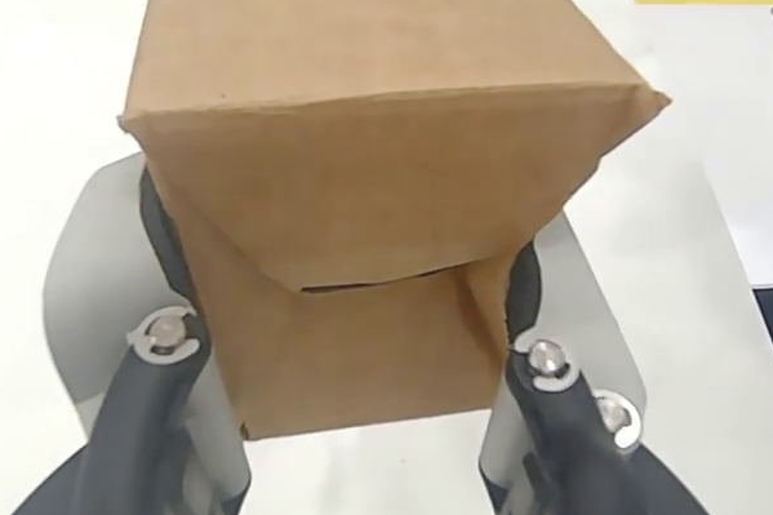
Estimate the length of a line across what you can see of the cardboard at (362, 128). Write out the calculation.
Real size ≈ 7.1 cm
Edge pixels: (165, 206), (600, 35)
Size in pixels = √((600 − 165)² + (206 − 35)²) = 467 px
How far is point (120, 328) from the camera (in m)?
0.091
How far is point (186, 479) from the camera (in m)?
0.082
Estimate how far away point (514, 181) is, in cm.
9.6
